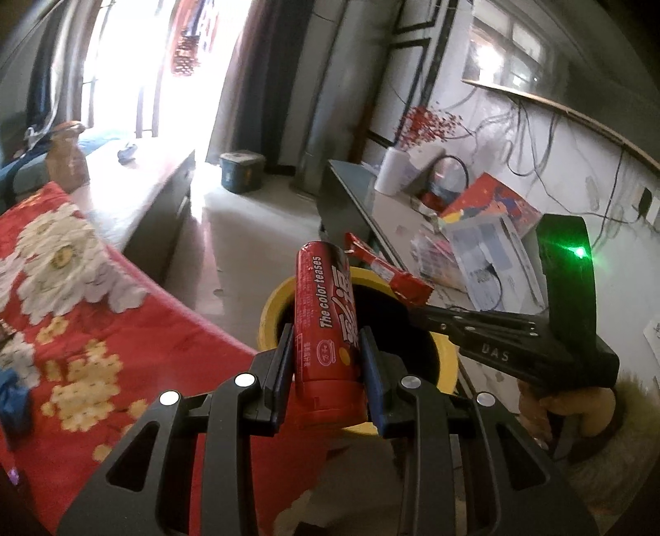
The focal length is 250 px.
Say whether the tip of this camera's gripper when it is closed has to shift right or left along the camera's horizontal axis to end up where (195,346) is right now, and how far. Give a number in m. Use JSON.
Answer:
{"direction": "left", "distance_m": 0.106}

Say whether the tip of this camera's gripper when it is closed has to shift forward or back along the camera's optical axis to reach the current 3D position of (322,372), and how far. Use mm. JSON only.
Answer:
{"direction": "back", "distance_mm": 38}

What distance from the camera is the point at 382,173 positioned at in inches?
37.87

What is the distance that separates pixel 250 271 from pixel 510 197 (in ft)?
3.48

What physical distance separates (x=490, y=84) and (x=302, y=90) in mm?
1402

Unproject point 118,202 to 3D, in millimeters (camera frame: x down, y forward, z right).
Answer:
(-208, 550, -638)

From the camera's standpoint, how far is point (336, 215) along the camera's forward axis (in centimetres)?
107.4

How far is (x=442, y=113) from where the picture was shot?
29.96 inches

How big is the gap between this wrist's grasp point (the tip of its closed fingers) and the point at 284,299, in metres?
0.21

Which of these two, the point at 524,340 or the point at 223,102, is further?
the point at 223,102

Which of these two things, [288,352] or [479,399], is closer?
[479,399]

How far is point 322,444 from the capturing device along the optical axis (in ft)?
0.51

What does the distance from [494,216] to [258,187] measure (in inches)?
60.93

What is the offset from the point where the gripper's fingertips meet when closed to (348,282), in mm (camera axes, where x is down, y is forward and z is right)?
(-29, -3, 10)

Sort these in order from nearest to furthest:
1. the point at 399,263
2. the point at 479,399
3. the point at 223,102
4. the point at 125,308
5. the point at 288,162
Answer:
1. the point at 479,399
2. the point at 125,308
3. the point at 399,263
4. the point at 223,102
5. the point at 288,162

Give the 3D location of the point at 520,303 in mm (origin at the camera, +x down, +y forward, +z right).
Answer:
(84, 513, 491)

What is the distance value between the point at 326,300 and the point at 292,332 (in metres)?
0.02

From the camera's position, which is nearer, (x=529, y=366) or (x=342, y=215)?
(x=529, y=366)

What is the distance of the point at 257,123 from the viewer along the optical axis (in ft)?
5.20

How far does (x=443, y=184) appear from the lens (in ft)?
3.08

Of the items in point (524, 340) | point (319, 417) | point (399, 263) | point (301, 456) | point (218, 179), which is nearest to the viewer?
point (319, 417)

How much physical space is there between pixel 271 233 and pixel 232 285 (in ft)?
1.47

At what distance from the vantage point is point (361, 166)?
1.23 metres

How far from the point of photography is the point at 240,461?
0.04 m

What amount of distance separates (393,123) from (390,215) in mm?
911

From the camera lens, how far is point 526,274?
53.2cm

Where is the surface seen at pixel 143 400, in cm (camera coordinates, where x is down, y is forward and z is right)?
(9.2, 12.7, -13.2)
